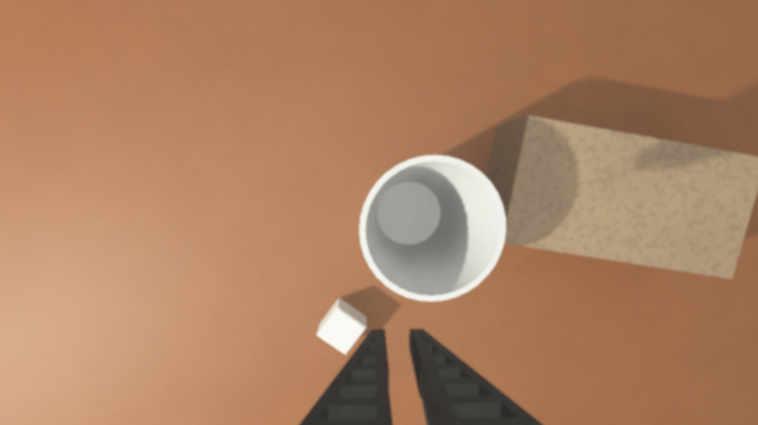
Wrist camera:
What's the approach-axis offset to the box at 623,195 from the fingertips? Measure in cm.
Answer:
13.0
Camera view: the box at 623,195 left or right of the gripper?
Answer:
right
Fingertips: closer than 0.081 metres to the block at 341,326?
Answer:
no
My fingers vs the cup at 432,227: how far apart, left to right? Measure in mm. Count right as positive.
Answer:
42
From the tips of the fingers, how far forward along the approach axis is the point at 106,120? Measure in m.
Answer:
0.183
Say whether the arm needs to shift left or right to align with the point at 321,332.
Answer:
left
